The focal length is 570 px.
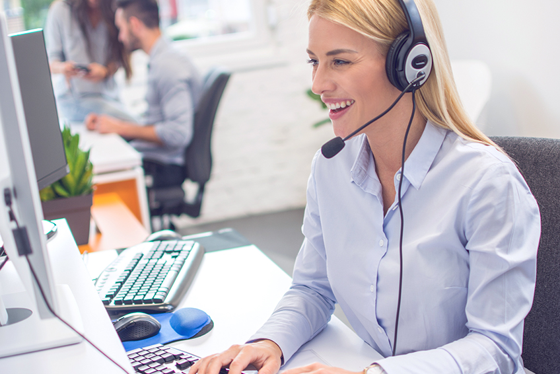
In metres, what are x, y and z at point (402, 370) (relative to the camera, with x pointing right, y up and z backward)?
(0.15, -0.23, -0.70)

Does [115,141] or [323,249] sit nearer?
[323,249]

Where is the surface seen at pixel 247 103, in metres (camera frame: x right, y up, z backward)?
(-0.21, 0.54, -3.65)

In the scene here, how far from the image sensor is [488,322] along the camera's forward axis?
765mm

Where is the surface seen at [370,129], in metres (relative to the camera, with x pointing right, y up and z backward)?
(0.15, 0.10, -0.95)

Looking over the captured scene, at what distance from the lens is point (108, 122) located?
9.25 feet

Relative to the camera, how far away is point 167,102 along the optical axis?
2.84 meters

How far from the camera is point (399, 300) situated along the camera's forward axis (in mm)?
846

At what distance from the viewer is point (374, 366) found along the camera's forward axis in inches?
28.2

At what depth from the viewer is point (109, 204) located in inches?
79.7

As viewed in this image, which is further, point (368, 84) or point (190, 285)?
point (190, 285)

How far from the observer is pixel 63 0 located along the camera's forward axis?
10.5 feet

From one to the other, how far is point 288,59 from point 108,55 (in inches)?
44.3

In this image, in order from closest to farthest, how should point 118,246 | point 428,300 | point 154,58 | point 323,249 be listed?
1. point 428,300
2. point 323,249
3. point 118,246
4. point 154,58

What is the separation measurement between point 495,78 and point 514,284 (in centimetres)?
207

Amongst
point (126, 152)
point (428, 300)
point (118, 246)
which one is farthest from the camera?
point (126, 152)

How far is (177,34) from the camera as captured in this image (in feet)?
11.9

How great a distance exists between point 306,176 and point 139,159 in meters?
1.87

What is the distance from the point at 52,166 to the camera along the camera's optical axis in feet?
3.90

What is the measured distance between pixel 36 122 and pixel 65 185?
1.23 ft

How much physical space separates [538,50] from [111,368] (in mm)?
2260

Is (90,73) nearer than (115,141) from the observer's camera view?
No

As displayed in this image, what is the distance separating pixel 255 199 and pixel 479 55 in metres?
1.72
